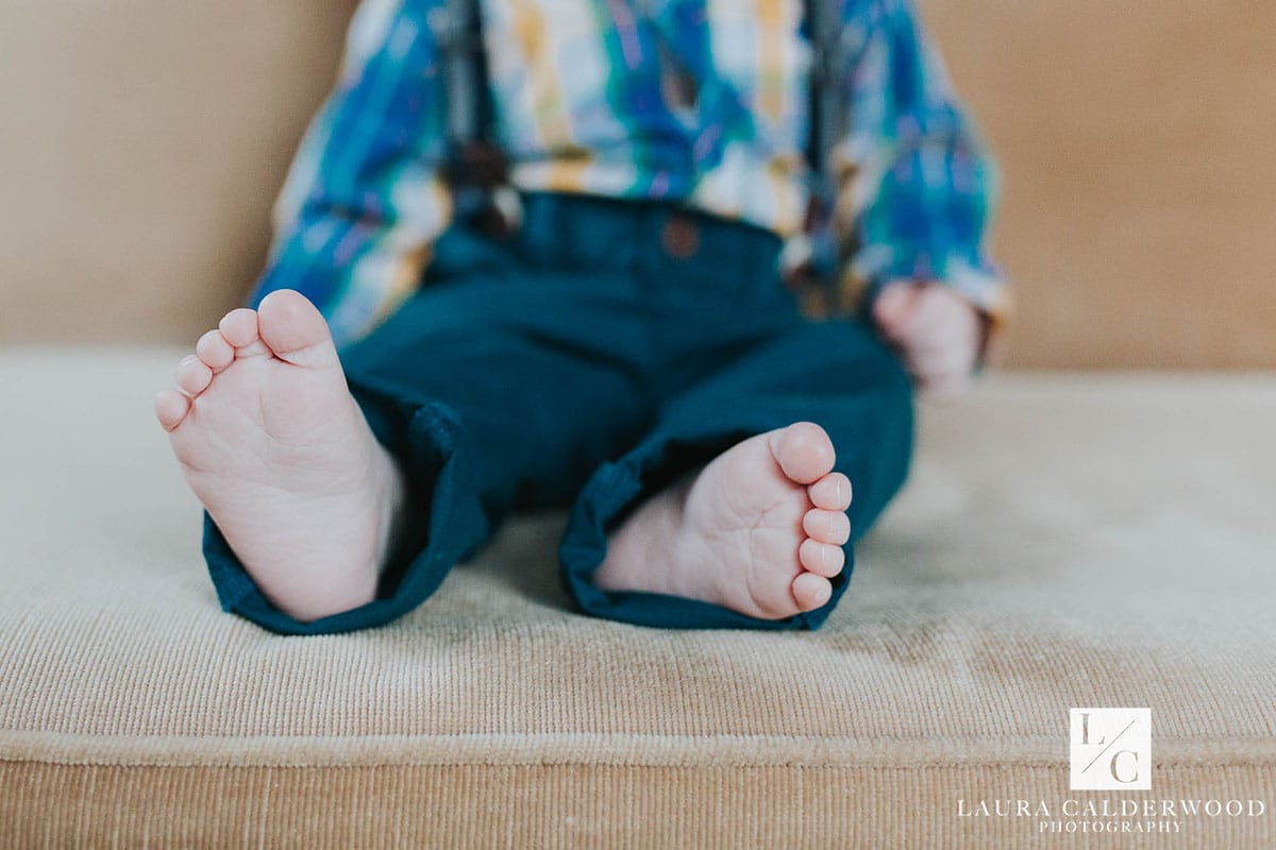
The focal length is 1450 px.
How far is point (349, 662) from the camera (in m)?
0.467
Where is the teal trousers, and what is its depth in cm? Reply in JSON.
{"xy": [598, 394], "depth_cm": 65.0}
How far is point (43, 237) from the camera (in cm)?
86.3
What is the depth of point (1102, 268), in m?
0.905
